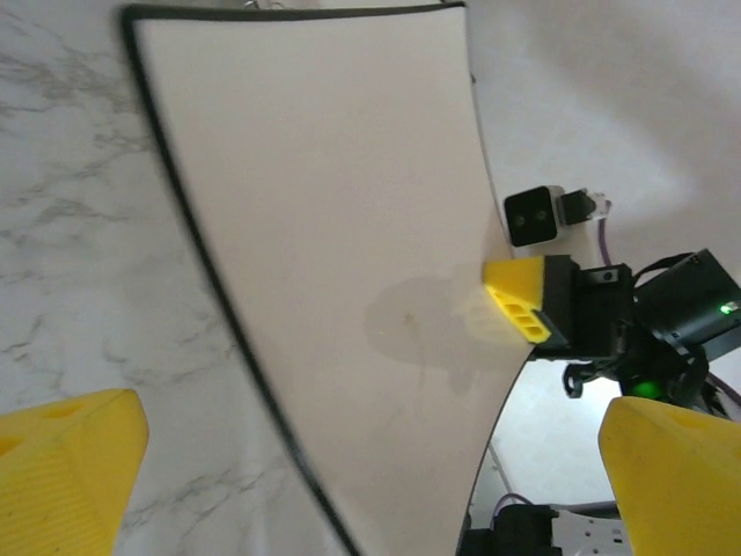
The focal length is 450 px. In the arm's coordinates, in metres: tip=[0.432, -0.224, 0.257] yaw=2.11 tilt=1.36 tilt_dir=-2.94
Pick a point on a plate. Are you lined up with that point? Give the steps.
Plate: pixel (347, 255)
Going straight down, the gripper lands: left of the image
Gap right in the image ≈ 0.014 m
Gap up in the image ≈ 0.064 m
Image right, in the arm's axes = (cos(yaw), sin(yaw)) = (cos(2.11), sin(2.11)) = (-0.513, 0.858)
Image up, in the arm's axes = (-sin(yaw), cos(yaw)) = (-0.858, -0.513)
Move = gap right × image right + gap up × image up = 0.014 × (-0.513, 0.858) + 0.064 × (-0.858, -0.513) = (-0.062, -0.021) m
New position = tip + move = (0.432, -0.224) + (-0.062, -0.021) = (0.370, -0.245) m
Distance to move = √((-0.062)² + (-0.021)²) = 0.065 m
Lined up (within 0.02 m)? 0.065 ≥ 0.02, so no
